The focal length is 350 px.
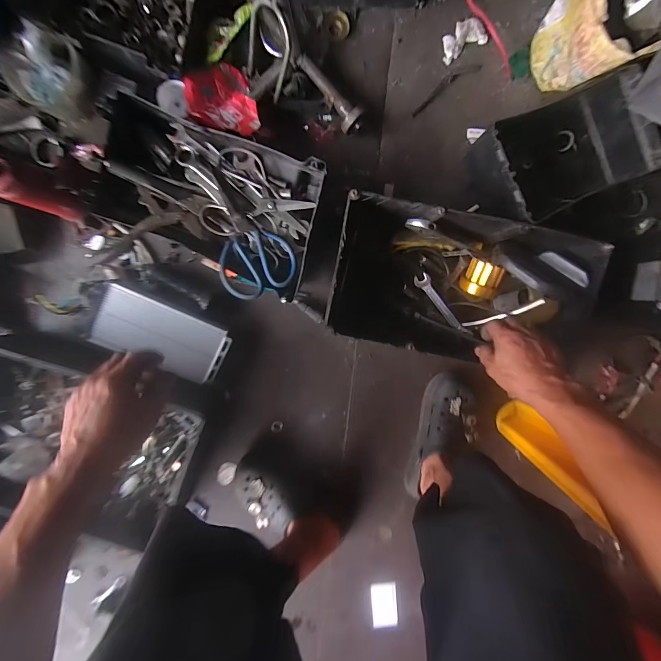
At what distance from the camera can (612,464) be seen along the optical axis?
0.974 ft

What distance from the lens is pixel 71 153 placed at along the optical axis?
60.8 centimetres

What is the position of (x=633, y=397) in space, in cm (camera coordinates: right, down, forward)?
(59.7, 13.1, 69.8)

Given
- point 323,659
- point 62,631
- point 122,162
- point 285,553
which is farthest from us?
point 323,659

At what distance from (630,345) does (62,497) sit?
912mm

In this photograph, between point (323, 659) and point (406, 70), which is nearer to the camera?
point (406, 70)

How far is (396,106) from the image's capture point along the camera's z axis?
0.627 m

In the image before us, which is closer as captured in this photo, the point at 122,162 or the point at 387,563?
the point at 122,162

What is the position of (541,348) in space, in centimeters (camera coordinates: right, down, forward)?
(25.5, 2.1, 42.8)

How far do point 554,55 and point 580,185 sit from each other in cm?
21.6

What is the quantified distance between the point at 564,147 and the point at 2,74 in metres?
0.925

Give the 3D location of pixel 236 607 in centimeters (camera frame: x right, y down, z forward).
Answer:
(-11.6, 34.1, 43.5)

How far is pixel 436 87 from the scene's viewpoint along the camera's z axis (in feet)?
2.039

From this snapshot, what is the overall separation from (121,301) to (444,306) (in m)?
0.533

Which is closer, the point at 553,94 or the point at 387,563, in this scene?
the point at 553,94

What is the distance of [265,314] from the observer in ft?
2.160

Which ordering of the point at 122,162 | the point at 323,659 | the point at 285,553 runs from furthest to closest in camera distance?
the point at 323,659, the point at 122,162, the point at 285,553

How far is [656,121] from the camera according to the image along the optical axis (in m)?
0.487

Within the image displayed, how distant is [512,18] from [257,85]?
1.550ft

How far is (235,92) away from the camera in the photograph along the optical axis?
23.48 inches

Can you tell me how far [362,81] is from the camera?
0.630m

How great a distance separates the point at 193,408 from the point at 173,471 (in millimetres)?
112

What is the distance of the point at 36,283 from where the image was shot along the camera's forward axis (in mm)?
642
